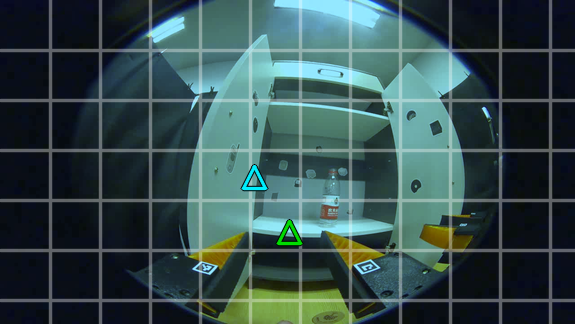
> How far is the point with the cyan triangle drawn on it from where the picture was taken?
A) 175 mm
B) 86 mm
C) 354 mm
C) 354 mm
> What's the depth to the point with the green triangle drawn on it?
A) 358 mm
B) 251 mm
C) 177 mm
A) 358 mm
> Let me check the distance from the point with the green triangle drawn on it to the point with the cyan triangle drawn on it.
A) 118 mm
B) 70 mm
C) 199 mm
C) 199 mm
